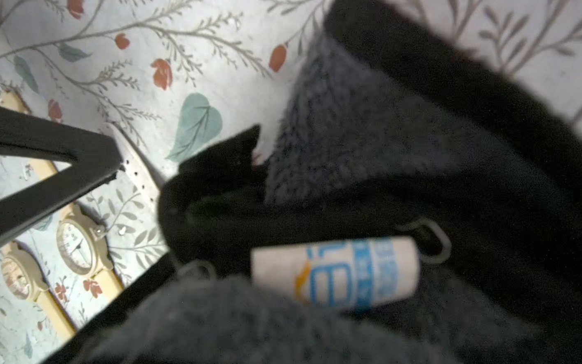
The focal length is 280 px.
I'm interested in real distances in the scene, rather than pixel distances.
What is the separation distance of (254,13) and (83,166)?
0.09m

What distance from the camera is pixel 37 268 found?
0.615ft

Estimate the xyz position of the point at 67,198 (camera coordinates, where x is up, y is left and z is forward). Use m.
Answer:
(-0.006, 0.090, 0.112)

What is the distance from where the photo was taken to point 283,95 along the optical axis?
9.6 cm

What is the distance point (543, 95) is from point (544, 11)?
0.063 ft

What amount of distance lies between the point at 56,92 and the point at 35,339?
0.607ft

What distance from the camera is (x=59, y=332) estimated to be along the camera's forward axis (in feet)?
0.64

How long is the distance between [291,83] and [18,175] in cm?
18.8

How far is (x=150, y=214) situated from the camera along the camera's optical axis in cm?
13.6

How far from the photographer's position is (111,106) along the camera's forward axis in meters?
0.13

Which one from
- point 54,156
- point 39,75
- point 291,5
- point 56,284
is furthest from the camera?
point 56,284

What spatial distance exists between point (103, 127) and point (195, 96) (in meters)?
0.06

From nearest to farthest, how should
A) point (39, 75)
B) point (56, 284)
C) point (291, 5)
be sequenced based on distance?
1. point (291, 5)
2. point (39, 75)
3. point (56, 284)

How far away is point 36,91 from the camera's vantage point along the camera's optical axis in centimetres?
14.6

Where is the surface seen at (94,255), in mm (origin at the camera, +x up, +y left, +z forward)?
(-36, 103, 148)

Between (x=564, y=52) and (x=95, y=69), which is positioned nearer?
(x=564, y=52)

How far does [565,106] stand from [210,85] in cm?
10.9

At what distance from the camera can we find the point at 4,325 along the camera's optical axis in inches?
9.09

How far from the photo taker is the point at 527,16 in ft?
0.22

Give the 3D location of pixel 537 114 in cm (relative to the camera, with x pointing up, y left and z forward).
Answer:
(1.6, -6.4, 7.1)

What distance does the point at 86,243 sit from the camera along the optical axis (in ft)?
0.49

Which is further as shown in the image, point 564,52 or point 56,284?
point 56,284

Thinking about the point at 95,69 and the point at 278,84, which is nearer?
the point at 278,84
